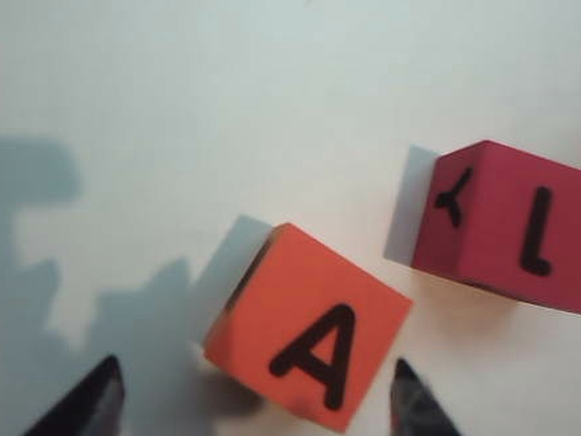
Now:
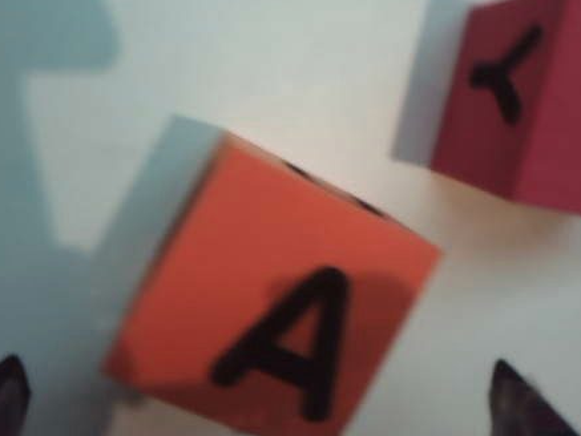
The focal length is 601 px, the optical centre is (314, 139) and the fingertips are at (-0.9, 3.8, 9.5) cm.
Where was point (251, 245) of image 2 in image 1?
[298, 285]
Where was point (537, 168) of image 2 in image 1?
[471, 255]
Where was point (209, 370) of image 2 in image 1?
[269, 365]
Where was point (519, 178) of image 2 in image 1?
[460, 260]
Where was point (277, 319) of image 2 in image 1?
[311, 336]
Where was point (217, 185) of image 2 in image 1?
[278, 246]
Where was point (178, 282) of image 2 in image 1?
[251, 306]
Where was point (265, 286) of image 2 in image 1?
[304, 313]
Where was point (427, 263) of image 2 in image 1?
[404, 309]
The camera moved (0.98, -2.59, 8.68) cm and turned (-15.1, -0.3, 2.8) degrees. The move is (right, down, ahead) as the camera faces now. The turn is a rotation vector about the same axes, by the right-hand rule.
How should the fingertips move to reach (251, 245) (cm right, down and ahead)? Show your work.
Match in image 1: (298, 285)
Lens distortion: small
Without the rotation = (298, 285) rotated by (15.1, 0.3, -2.8) degrees = (305, 124)
Parallax in y = 124 − 245 = -121 px
Pixels from centre = 124 − 139 = -15 px
Depth = (focal length × move down − pixels from centre × move ahead) / parallax = (601 × (-2.59) − (-15) × 8.68) / (-121) = (-1556.59 − (-130.2)) / (-121) = -1426.39 / (-121) = 11.8 cm
Right of the camera = (x − centre x) × depth / focal length = (251 − 314) × 11.8 / 601 = -1.2 cm
Down from the camera = (y − centre y) × depth / focal length = (245 − 139) × 11.8 / 601 = 2.1 cm
From the fingertips = (right, down, depth) − fingertips = (-1.2, 2.1, 11.8) − (-0.9, 3.8, 9.5) = (-0.3, -1.7, 2.3) cm
Between the fingers? no
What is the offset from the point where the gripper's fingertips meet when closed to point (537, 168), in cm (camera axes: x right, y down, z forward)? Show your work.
Match in image 1: (471, 255)
Lens distortion: small
Without the rotation = (471, 255) rotated by (15.1, 0.3, -2.8) degrees = (474, 87)
Parallax in y = 87 − 168 = -81 px
Pixels from centre = 87 − 139 = -52 px
Depth = (focal length × move down − pixels from centre × move ahead) / parallax = (601 × (-2.59) − (-52) × 8.68) / (-81) = (-1556.59 − (-451.36)) / (-81) = -1105.23 / (-81) = 13.6 cm
Right of the camera = (x − centre x) × depth / focal length = (537 − 314) × 13.6 / 601 = 5.0 cm
Down from the camera = (y − centre y) × depth / focal length = (168 − 139) × 13.6 / 601 = 0.7 cm
From the fingertips = (right, down, depth) − fingertips = (5.0, 0.7, 13.6) − (-0.9, 3.8, 9.5) = (5.9, -3.1, 4.1) cm
Between the fingers? no
